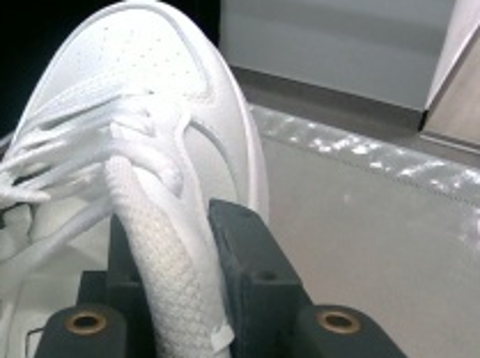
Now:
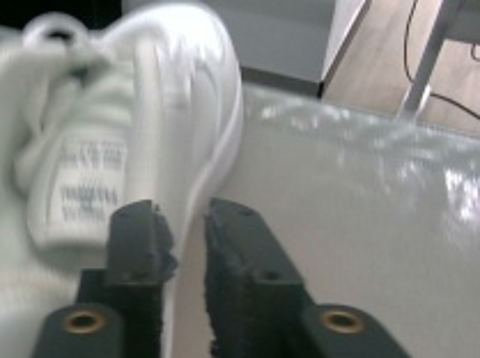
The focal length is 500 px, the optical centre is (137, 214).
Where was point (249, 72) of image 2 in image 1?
[346, 99]
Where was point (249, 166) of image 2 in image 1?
[385, 225]
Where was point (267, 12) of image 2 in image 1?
[371, 38]
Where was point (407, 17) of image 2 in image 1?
out of view
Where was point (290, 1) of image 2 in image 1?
[396, 27]
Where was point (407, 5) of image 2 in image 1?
out of view
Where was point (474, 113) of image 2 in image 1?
out of view
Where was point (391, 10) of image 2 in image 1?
out of view
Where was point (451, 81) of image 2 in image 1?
out of view
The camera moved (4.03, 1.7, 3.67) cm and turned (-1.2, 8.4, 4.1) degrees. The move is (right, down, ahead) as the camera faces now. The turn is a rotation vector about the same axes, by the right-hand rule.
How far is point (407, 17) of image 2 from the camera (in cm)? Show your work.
Same point in image 1: out of view, so can't triangulate
Depth ≈ 202.6 cm
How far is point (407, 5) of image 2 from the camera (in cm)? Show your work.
Same point in image 1: out of view, so can't triangulate
Depth ≈ 209.4 cm
